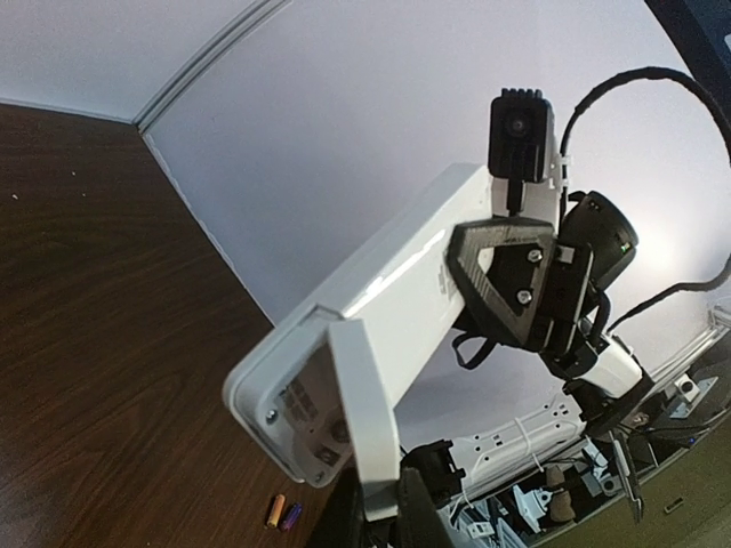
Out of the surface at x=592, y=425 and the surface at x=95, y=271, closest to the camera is the surface at x=95, y=271.
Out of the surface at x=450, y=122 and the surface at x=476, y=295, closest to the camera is the surface at x=476, y=295.
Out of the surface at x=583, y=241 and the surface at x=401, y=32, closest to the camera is the surface at x=583, y=241.
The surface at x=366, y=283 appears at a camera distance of 106 millimeters.
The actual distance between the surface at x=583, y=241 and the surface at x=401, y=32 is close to 525 millimeters.
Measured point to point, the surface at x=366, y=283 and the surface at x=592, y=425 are 506 millimeters apart.
